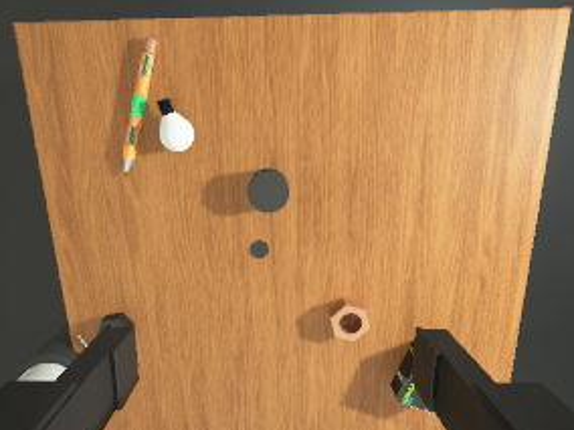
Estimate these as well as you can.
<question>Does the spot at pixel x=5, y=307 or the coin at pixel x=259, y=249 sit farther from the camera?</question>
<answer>the spot at pixel x=5, y=307</answer>
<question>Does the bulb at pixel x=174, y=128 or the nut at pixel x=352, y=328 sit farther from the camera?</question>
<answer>the nut</answer>
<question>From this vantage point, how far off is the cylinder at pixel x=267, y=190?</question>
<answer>roughly 15.9 inches</answer>
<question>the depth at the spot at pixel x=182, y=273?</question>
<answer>roughly 17.5 inches</answer>
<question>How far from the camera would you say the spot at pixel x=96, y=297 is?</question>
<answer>roughly 17.6 inches</answer>
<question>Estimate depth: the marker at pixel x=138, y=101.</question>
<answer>roughly 15.6 inches</answer>
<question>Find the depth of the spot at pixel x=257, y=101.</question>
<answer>roughly 16.1 inches</answer>
